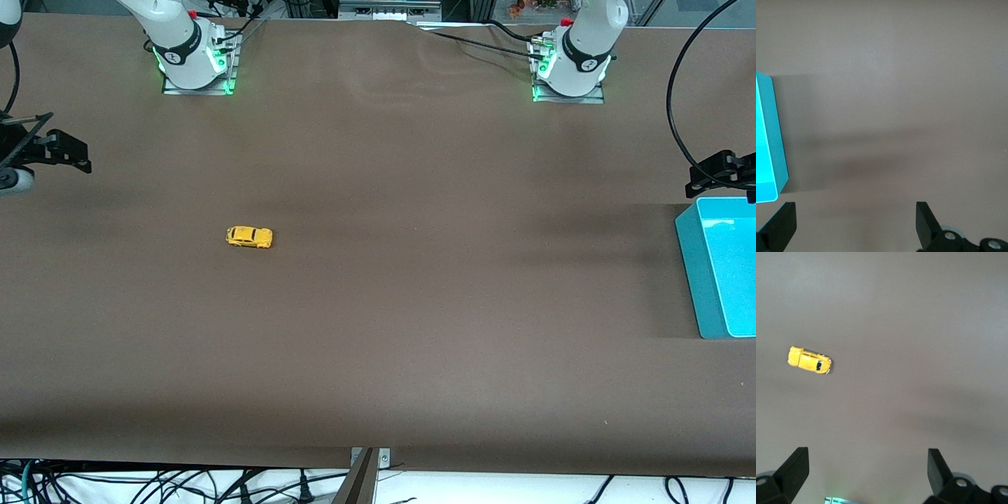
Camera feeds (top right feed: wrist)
The gripper needs to line up with the teal bin @ column 773, row 136; what side-to-side move does that take? No need to be exact. Answer in a sentence.
Answer: The TCP must translate sideways to align with the teal bin @ column 773, row 136, by 233 millimetres to the left.
From the fingertips, how far forward (along the gripper axis) is the teal bin @ column 773, row 136? No need to be exact. Answer in a sentence.
Answer: Counting only the direction the gripper points, the teal bin @ column 773, row 136 is ahead of the jaw tips by 350 millimetres.
